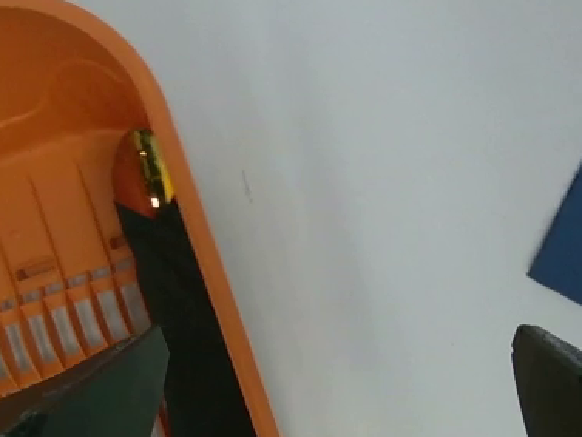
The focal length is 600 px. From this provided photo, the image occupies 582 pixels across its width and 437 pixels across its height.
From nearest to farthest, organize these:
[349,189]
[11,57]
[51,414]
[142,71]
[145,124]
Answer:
[51,414] → [142,71] → [11,57] → [145,124] → [349,189]

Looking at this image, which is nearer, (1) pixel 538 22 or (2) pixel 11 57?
(2) pixel 11 57

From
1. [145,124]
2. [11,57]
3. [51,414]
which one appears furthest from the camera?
[145,124]

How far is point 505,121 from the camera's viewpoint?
42.5 centimetres

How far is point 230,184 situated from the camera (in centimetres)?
42.9

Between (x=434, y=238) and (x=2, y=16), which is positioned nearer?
(x=2, y=16)

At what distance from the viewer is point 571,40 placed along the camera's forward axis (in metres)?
0.43

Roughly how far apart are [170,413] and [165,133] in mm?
183

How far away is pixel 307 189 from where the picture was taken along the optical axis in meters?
0.43

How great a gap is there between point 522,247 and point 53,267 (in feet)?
1.04

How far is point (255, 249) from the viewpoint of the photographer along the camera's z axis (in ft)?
1.38

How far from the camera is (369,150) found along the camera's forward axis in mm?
427

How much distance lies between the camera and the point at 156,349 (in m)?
0.15

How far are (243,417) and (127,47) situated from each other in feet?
0.71

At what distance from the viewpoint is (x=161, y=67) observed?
44.3 centimetres

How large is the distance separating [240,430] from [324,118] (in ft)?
0.72

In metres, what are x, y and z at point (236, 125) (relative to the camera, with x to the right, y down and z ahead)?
(-0.037, -0.064, 0.435)

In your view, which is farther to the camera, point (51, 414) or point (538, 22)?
point (538, 22)

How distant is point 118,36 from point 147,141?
112mm

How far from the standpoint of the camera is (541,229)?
412 millimetres

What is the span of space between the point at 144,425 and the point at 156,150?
265 millimetres

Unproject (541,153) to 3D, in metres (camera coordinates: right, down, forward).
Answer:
(0.178, -0.046, 0.421)

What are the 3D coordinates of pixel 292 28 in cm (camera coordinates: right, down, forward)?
(0.2, -13.4, 44.3)
